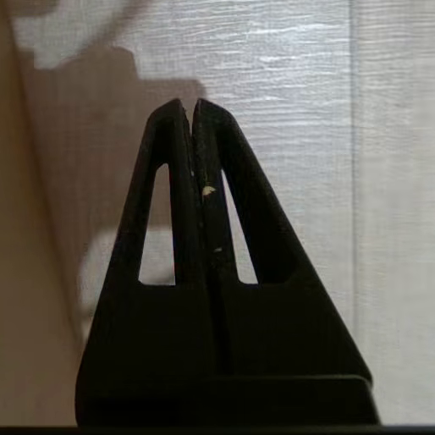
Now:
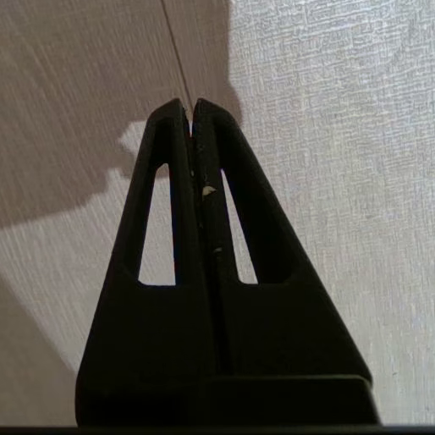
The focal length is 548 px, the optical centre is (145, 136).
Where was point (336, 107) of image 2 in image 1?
out of view
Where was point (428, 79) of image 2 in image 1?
out of view
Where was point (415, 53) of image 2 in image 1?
out of view
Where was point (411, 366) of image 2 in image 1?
out of view
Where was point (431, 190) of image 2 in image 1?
out of view
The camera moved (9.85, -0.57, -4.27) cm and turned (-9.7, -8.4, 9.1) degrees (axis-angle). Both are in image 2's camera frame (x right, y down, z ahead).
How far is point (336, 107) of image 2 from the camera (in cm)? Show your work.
Same point in image 1: out of view, so can't triangulate
Depth by eye ≈ 23.9 cm
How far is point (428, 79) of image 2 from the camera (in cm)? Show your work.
Same point in image 1: out of view, so can't triangulate
Depth by eye ≈ 23.0 cm
